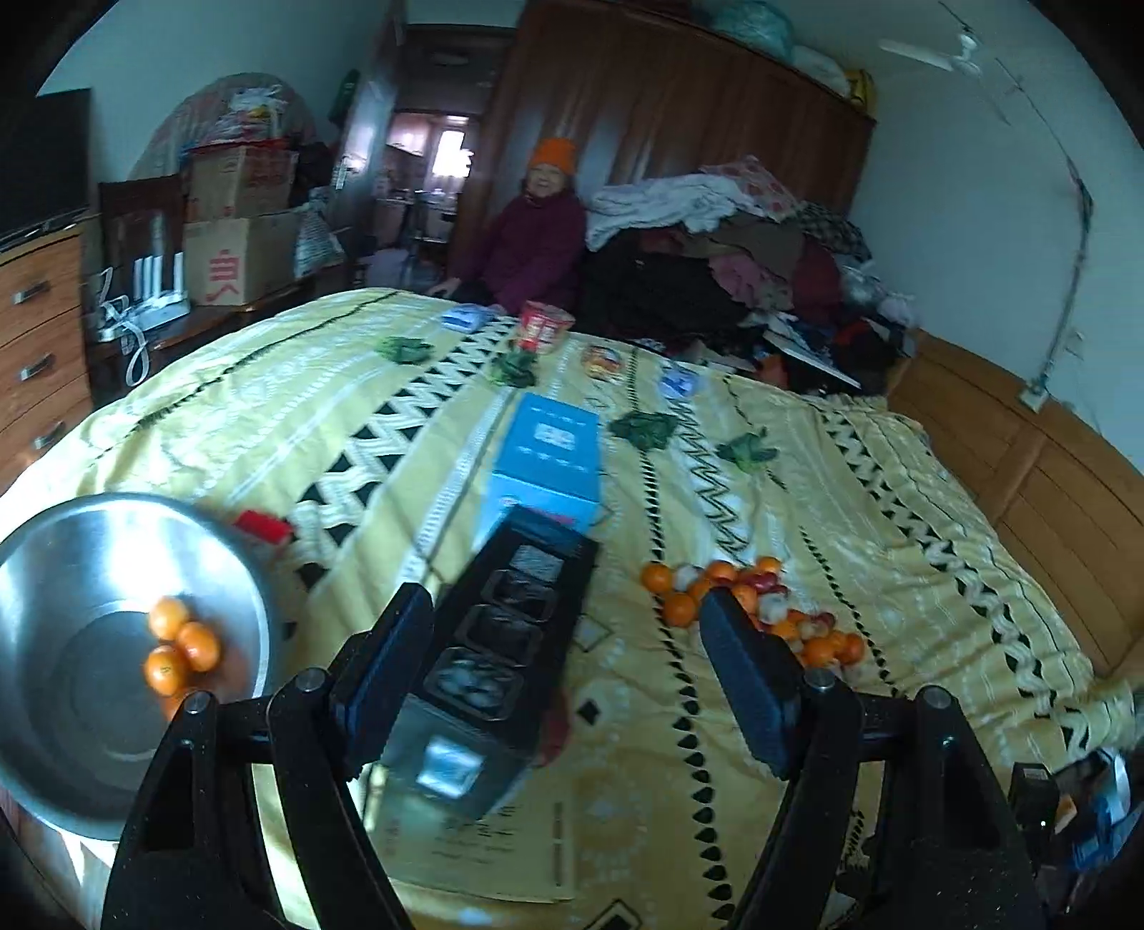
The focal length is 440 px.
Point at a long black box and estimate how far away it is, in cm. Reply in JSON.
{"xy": [501, 644], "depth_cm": 20.3}
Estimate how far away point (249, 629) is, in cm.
23.5
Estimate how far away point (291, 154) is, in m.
1.127
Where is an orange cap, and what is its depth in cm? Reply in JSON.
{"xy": [554, 154], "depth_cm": 131.7}
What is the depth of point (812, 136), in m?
1.472
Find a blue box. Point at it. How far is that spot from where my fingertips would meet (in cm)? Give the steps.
Where the fingertips would meet: pixel (570, 591), depth: about 13.1 cm
Blue box: pixel (551, 458), depth: about 35.5 cm
Ahead = object depth - fingertip depth = 35.5 - 13.1 = 22.4 cm
Right of the fingertips: about -1.5 cm
Down from the fingertips: about -4.9 cm
Distance = sqrt(ahead^2 + right^2 + down^2) = sqrt(22.4^2 + (-1.5)^2 + (-4.9)^2) = 23.0 cm
